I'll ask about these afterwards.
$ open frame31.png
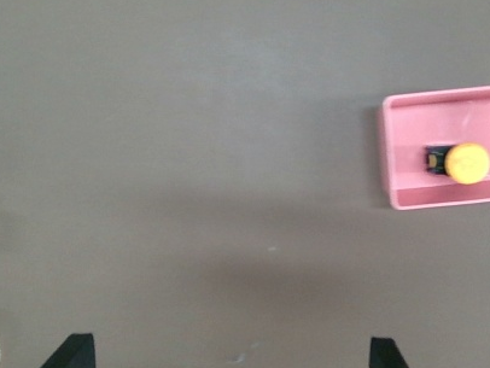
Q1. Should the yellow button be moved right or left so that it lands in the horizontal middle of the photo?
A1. left

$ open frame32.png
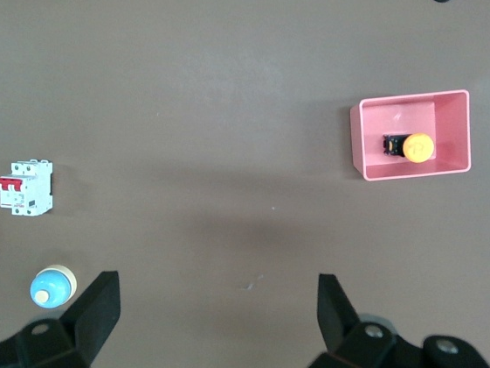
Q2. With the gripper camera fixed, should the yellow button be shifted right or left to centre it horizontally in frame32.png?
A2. left

